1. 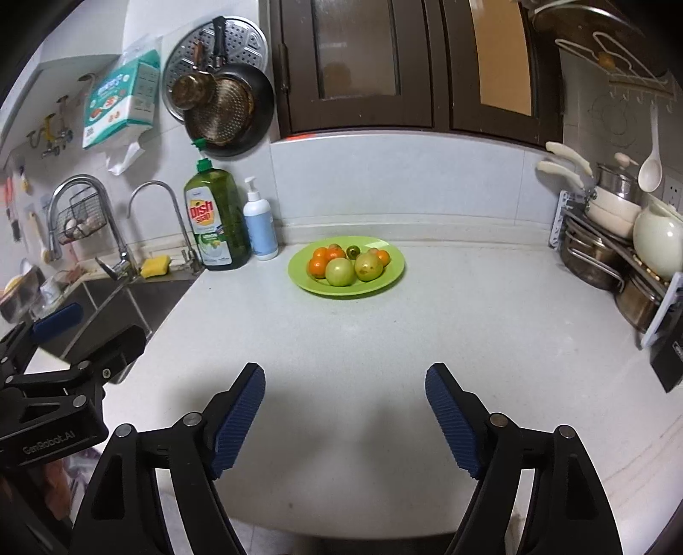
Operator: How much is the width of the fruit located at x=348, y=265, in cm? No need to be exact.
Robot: About 5cm, judging by the image.
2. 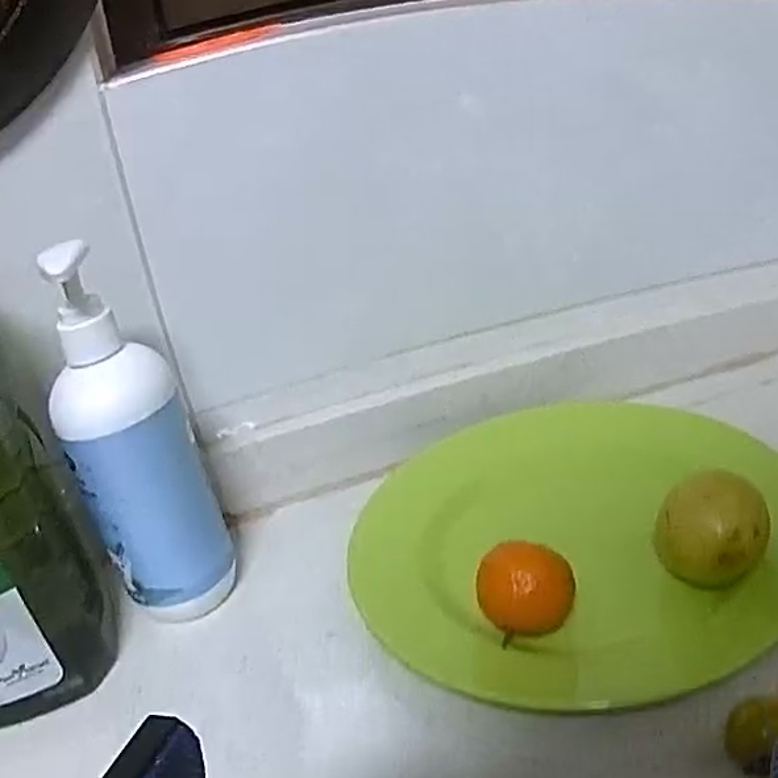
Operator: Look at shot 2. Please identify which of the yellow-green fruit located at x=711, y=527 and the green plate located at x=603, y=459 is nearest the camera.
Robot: Should be the yellow-green fruit.
